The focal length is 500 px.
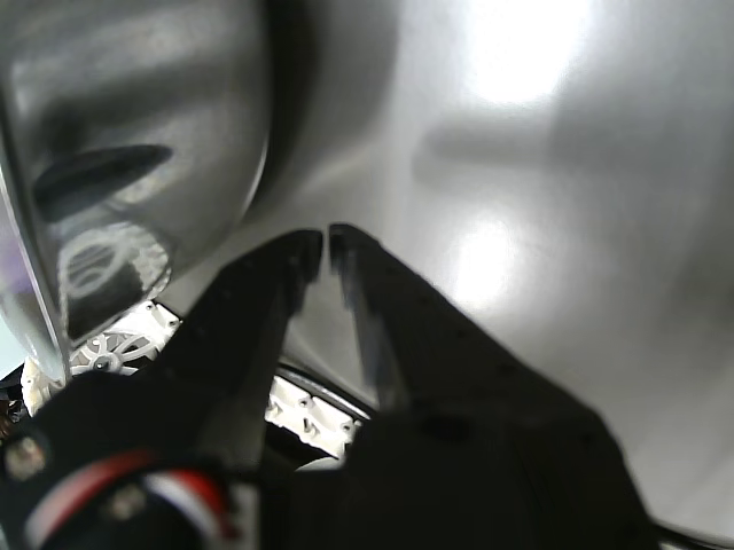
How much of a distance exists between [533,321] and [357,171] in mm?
73

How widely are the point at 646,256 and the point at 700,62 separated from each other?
0.06 metres

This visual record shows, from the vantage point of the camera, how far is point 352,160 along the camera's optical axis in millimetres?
155

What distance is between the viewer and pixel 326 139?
157 mm

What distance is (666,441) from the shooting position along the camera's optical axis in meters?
0.13

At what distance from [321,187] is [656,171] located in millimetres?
110

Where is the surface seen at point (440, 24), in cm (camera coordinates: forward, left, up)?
(11.4, -2.2, 6.6)

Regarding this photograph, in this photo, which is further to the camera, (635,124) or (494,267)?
(494,267)

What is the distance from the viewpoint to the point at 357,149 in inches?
5.97

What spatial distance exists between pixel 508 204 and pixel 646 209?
4.0cm

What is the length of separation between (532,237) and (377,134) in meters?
0.06

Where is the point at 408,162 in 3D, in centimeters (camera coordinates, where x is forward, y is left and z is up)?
(14.3, -1.6, 3.4)

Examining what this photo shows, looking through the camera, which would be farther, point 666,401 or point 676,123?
point 666,401

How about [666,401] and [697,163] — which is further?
[666,401]

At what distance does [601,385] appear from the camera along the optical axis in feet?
0.46

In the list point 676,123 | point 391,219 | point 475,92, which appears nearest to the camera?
point 676,123

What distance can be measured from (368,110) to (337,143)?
0.059 ft

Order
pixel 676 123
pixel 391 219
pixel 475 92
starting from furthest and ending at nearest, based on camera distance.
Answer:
pixel 391 219 > pixel 475 92 > pixel 676 123

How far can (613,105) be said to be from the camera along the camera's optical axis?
9.9cm

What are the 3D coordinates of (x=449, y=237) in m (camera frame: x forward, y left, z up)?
(0.149, -0.028, 0.012)

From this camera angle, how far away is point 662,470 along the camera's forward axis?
0.457 feet

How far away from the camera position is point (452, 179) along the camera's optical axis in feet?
0.45

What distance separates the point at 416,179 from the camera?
14.5cm
